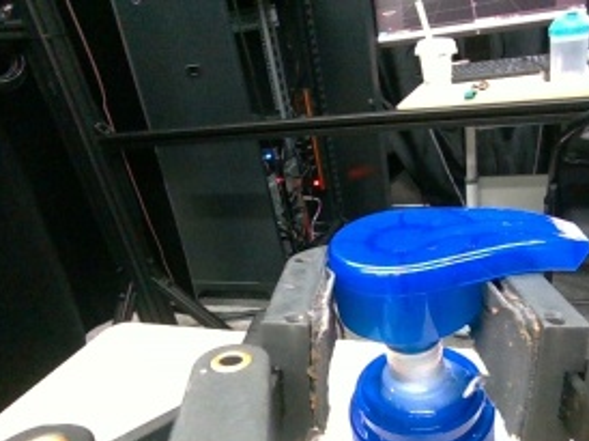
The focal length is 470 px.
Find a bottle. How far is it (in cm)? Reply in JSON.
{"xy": [572, 26], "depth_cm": 98.8}
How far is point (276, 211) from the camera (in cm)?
166.6
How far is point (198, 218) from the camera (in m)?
1.616
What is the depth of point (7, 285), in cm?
122.7
